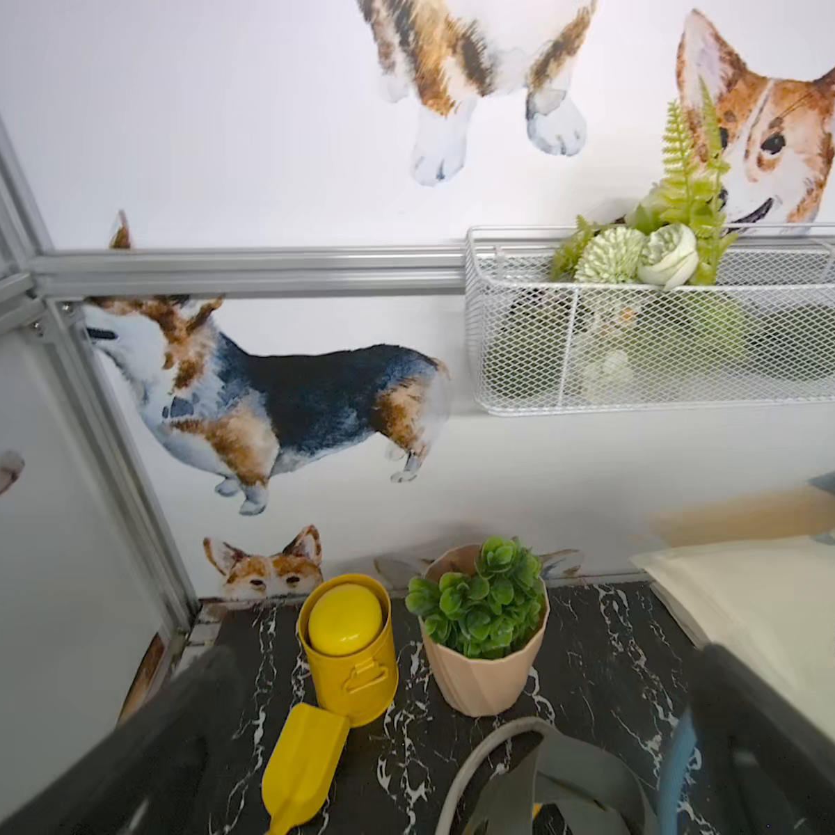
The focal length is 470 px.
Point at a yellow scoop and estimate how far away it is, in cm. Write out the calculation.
Position in the image: (298, 772)
Opposite edges: (269, 762), (330, 783)
Span in pixels = √((330 − 269)² + (783 − 762)²) = 65 px
True span ≈ 6.3 cm
Depth = focal length × true span / span in pixels = 470 × 6.3 / 65 = 45.6 cm
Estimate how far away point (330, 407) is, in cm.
50.4
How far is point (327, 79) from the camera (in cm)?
37.1
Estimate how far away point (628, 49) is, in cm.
38.6
